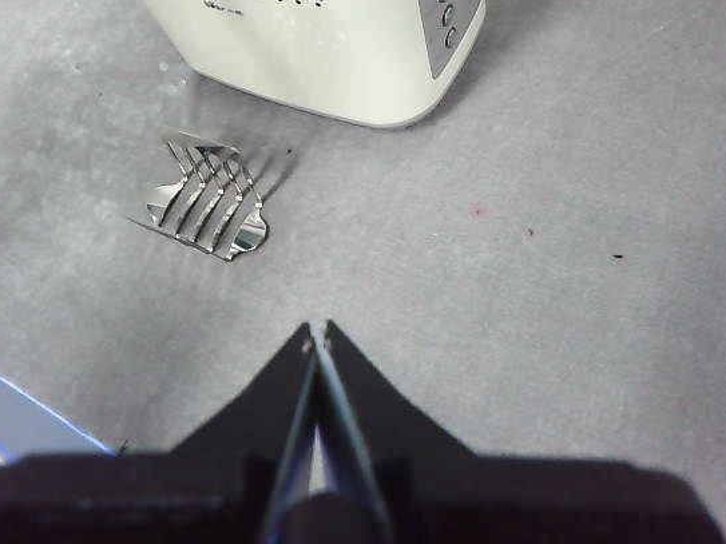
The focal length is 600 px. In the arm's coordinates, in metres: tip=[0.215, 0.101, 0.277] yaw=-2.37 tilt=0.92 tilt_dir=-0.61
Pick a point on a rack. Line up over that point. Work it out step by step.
Rack: pixel (207, 201)
Spot straight below the gripper: (425, 504)
Gap right in the picture ≈ -0.159 m
Gap up in the picture ≈ 0.226 m
Picture right, in the arm's axes = (cos(yaw), sin(yaw)) = (cos(-2.37), sin(-2.37)) = (-0.717, -0.697)
Picture up, in the arm's axes = (-sin(yaw), cos(yaw)) = (0.697, -0.717)
Move = gap right × picture right + gap up × picture up = -0.159 × (-0.717, -0.697) + 0.226 × (0.697, -0.717) = (0.272, -0.051) m
Target = tip + move = (0.215, 0.101) + (0.272, -0.051) = (0.487, 0.050) m
Distance to move = √(0.272² + (-0.051)²) = 0.277 m
Lined up before the move (within 0.02 m)? 0.277 ≥ 0.02, so no
